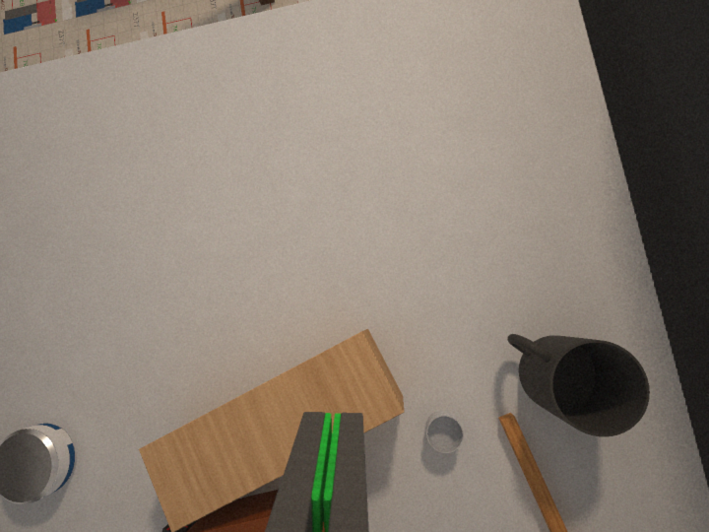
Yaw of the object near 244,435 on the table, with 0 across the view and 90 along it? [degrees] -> 28 degrees
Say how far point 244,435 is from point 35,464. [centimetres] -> 28 centimetres
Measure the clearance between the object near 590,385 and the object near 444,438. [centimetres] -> 8 centimetres
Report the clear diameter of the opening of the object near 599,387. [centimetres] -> 8 centimetres
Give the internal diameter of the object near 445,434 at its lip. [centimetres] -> 4 centimetres
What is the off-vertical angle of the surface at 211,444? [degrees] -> 90 degrees
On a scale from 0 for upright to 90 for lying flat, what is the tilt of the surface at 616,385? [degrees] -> 0 degrees
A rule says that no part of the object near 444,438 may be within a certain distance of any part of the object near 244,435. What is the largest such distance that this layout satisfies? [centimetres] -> 4 centimetres
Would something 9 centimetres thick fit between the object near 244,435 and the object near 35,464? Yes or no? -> yes
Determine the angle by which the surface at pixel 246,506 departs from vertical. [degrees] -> 0 degrees
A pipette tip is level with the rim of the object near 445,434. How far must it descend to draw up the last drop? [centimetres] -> 2 centimetres
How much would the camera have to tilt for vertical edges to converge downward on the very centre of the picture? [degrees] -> 9 degrees
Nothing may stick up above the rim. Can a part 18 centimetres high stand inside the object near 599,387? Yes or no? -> no
